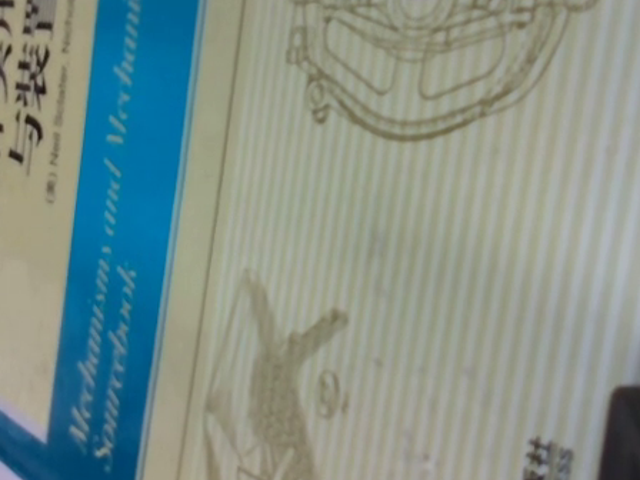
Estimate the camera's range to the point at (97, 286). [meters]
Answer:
0.206
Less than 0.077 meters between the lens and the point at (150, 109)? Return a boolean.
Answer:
false
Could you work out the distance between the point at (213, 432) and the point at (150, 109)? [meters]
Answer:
0.071
